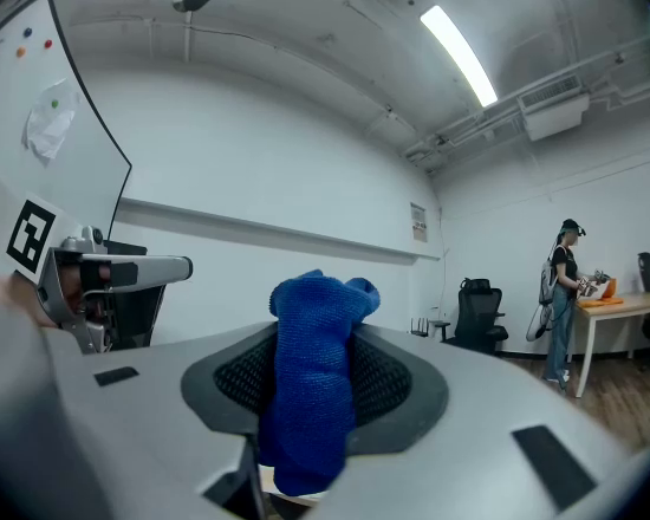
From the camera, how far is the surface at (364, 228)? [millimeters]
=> approx. 1806 mm
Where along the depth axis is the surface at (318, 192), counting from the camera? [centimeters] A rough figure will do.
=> approx. 154 cm
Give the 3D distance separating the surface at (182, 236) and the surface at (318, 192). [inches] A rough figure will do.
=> approx. 47 in
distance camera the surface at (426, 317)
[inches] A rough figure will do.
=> approx. 96 in
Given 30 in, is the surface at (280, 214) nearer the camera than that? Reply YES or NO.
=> NO
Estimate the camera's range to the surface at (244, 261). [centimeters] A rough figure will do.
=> approx. 132 cm
